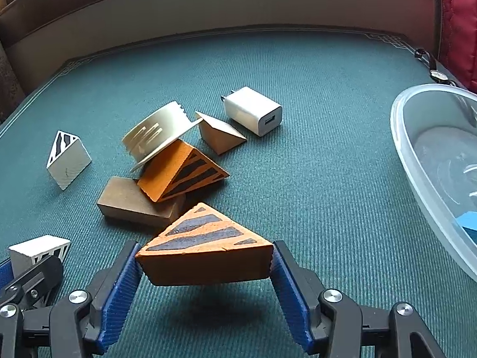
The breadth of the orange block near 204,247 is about 52 millimetres.
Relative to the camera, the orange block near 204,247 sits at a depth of 102 millimetres.
